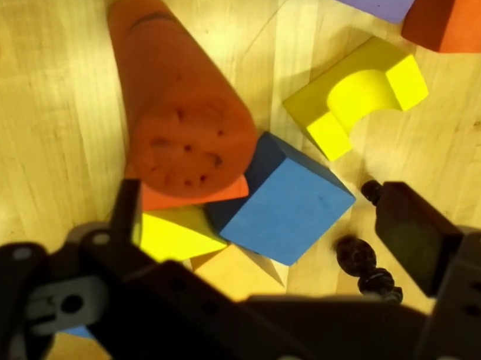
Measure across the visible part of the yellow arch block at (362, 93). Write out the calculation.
Real span ~ 7.7 cm
Edges: (306, 134), (413, 57)
Span in pixels = sqrt((413 - 306)**2 + (134 - 57)**2) = 132 px
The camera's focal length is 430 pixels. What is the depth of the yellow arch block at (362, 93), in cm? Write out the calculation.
Depth = focal length * real span / span in pixels = 430 * 7.7 / 132 = 25.1 cm
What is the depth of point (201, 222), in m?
0.307
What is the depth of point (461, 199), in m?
0.392
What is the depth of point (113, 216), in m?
0.127
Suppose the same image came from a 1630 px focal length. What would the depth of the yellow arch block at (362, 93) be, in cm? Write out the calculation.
Depth = focal length * real span / span in pixels = 1630 * 7.7 / 132 = 95.1 cm
